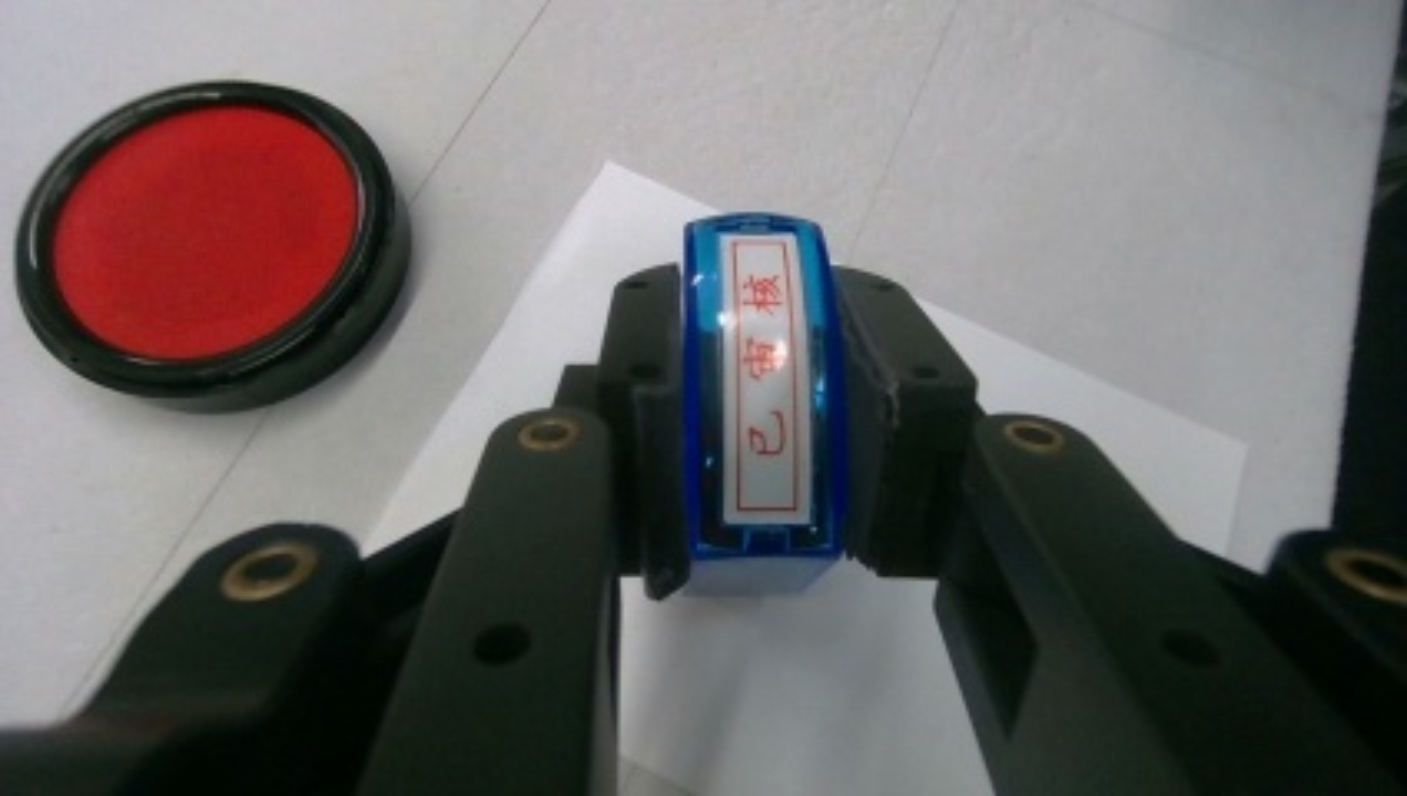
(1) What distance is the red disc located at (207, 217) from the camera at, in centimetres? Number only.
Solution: 13.8
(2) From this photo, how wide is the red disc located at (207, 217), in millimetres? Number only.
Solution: 55
